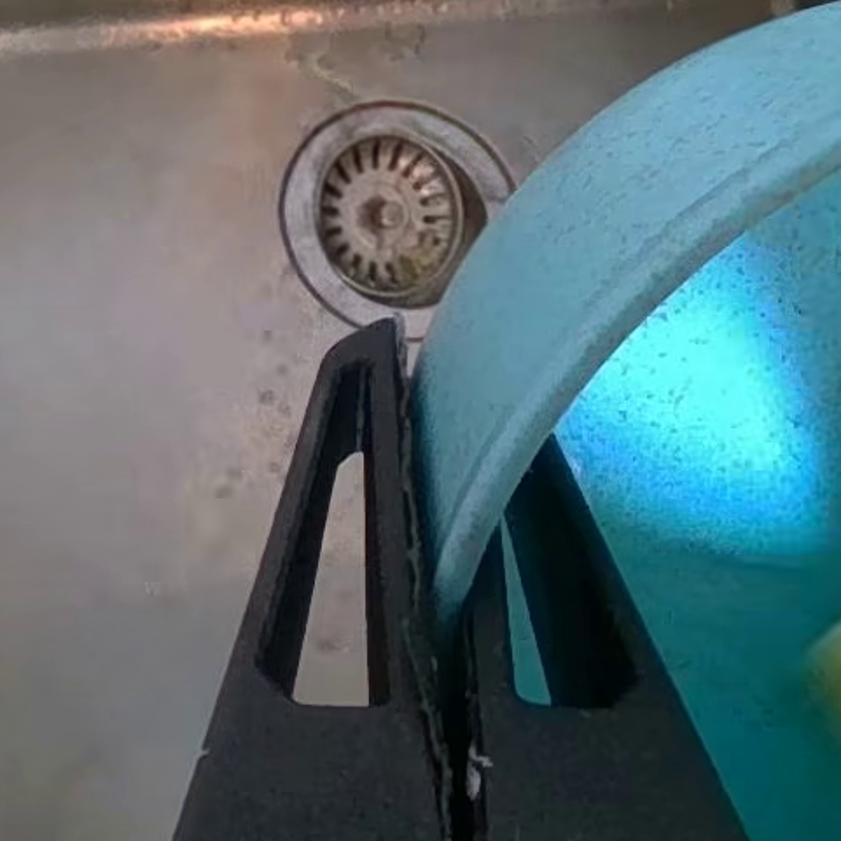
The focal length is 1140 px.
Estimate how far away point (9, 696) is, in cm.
43.2
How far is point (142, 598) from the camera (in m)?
0.46
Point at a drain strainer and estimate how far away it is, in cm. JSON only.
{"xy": [394, 187], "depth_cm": 50.6}
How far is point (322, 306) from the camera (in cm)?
49.9
